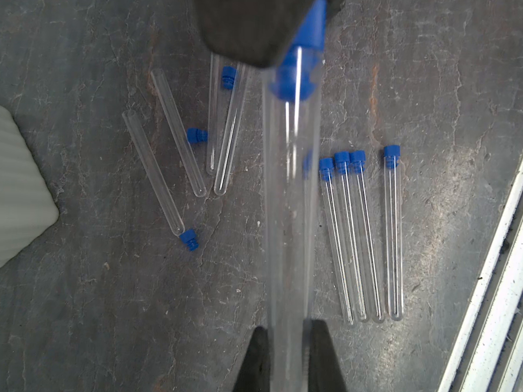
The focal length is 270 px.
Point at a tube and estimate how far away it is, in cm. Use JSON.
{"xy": [157, 75], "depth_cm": 31.8}
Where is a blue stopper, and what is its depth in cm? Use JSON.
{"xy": [189, 236], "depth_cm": 28.4}
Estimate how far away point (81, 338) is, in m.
0.305
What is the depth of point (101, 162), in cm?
32.0
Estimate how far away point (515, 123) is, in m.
0.261
